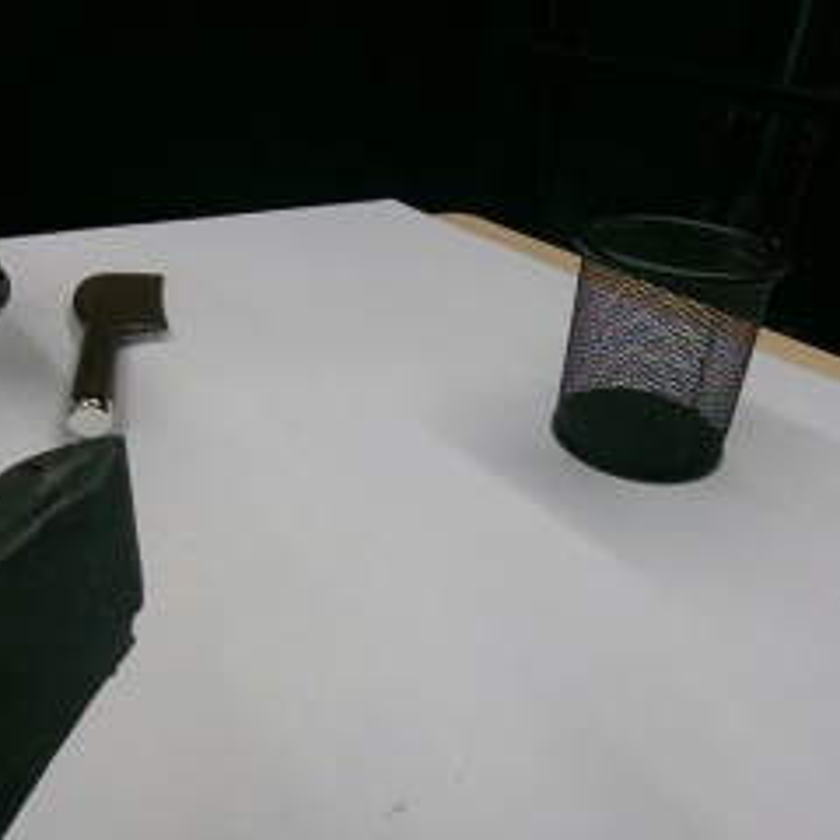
Whats the length of the cup at (677, 274)
Answer in mm. No need to be exact. Answer: 123 mm
gripper aperture needed for the cup at (677, 274)? Answer in mm. No need to be exact. Answer: 76 mm
What depth does the camera see the cup at (677, 274) at? Answer in mm. No need to be exact. Answer: 298 mm
